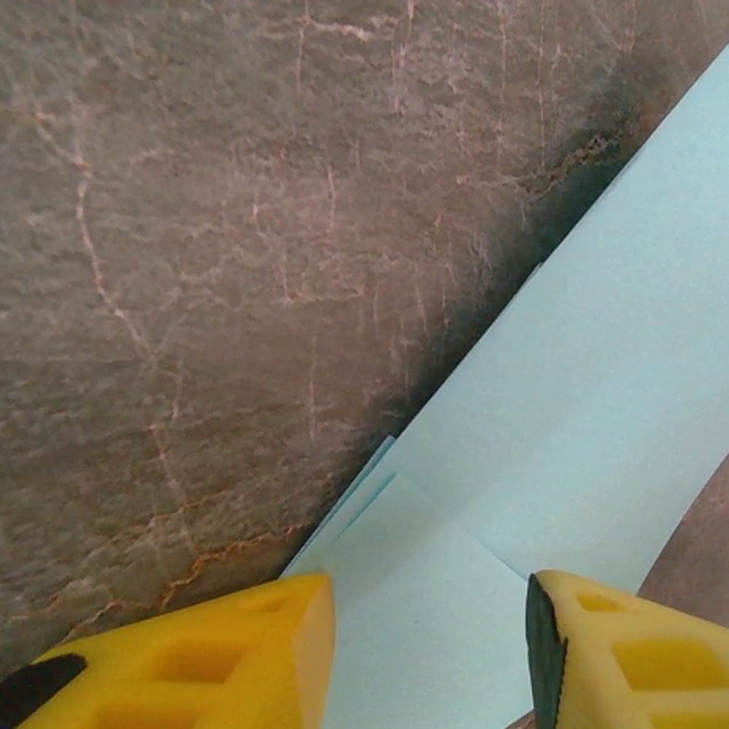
Along the approach direction, how far must the gripper still advance to reach the paper at (430, 648)? Say it as you would aloud. -> one centimetre
how much to move the arm left or right and up or down so it lines up with the paper at (430, 648)
Say it as you would aloud. -> right by zero centimetres, down by two centimetres
